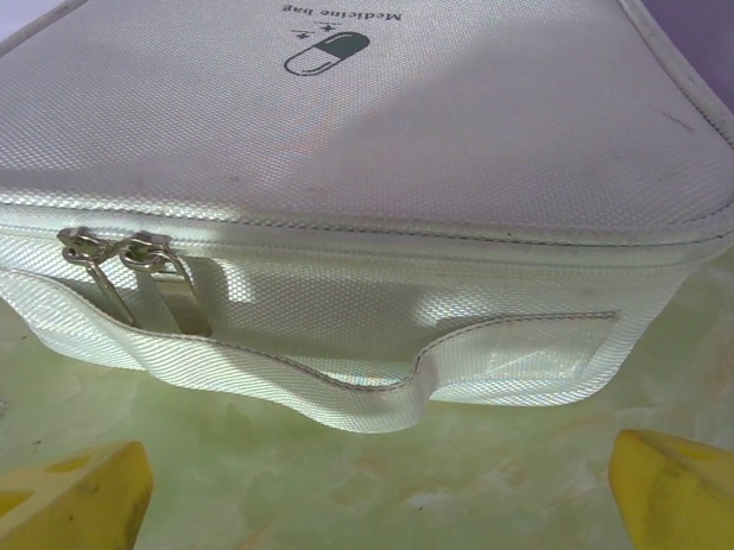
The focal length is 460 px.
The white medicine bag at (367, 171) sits 11.8 centimetres from the camera.
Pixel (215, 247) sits 11.2 centimetres from the camera.
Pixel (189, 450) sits 16.4 centimetres from the camera.
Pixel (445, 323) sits 12.7 centimetres from the camera.
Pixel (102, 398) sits 17.9 centimetres from the camera.
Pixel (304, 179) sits 11.6 centimetres from the camera.
